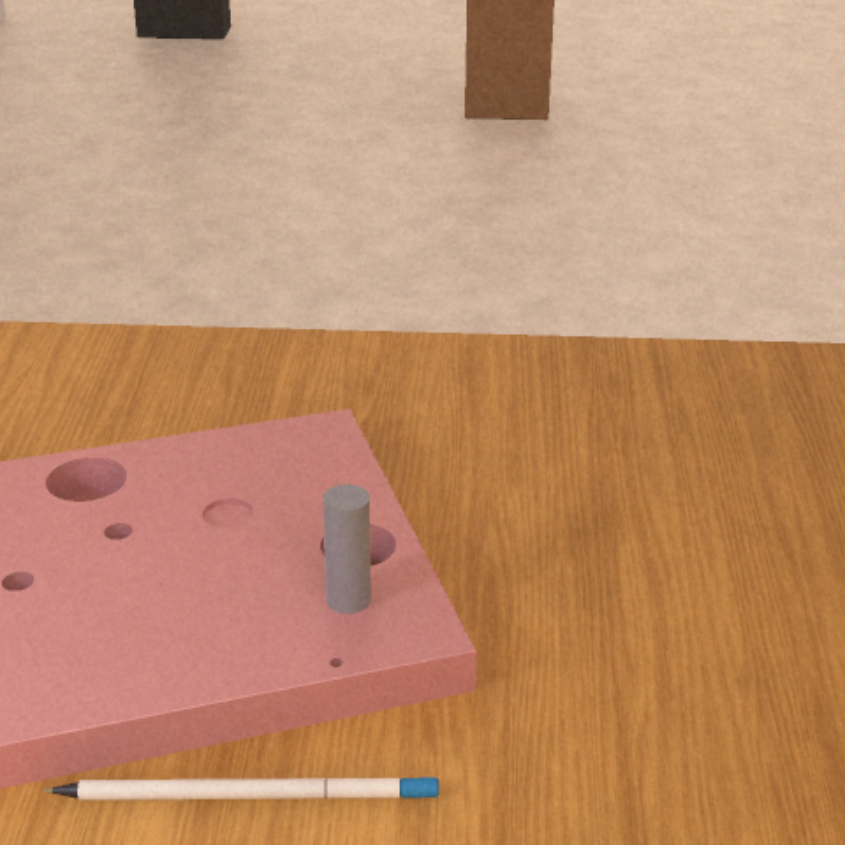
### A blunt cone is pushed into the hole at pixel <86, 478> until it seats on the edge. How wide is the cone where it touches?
Roughly 37 mm.

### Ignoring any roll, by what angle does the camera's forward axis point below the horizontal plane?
Roughly 31 deg.

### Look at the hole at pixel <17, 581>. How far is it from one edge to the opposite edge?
Roughly 13 mm.

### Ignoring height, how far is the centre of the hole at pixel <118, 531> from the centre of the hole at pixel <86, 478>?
Roughly 47 mm.

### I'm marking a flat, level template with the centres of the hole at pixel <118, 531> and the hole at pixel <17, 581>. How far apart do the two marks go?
Roughly 51 mm.

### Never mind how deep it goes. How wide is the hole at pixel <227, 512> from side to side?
Roughly 23 mm.

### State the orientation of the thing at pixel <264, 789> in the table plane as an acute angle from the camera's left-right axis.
Roughly 1 deg.

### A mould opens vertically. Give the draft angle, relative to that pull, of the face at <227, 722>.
Roughly 0 deg.

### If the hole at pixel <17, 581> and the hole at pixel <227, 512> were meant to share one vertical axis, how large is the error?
Roughly 97 mm.

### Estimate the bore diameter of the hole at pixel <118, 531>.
Roughly 13 mm.

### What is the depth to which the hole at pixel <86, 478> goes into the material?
Roughly 20 mm.

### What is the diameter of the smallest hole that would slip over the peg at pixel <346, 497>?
Roughly 19 mm.

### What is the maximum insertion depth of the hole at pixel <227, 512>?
Roughly 3 mm.

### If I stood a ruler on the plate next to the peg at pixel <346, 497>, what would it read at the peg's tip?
Roughly 51 mm.

